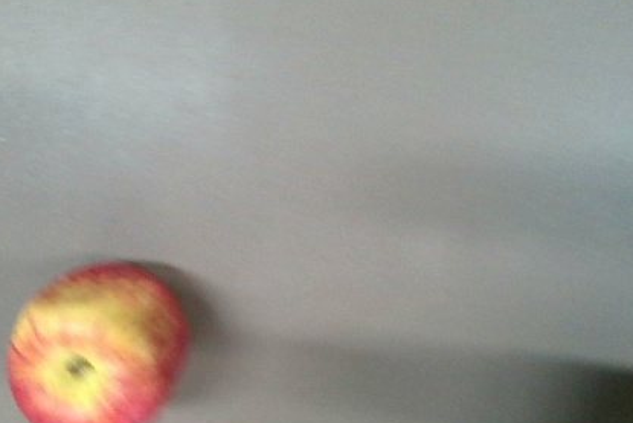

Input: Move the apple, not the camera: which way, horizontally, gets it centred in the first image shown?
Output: Right
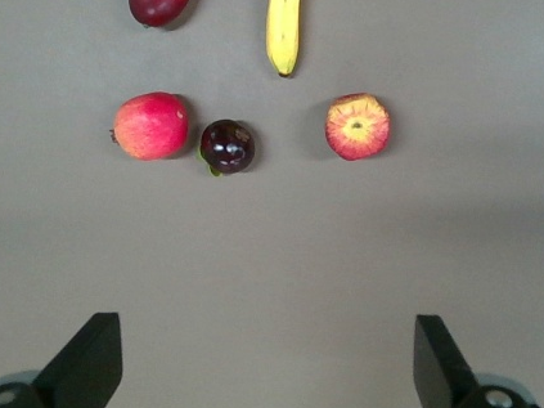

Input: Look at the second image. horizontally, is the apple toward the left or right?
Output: Right
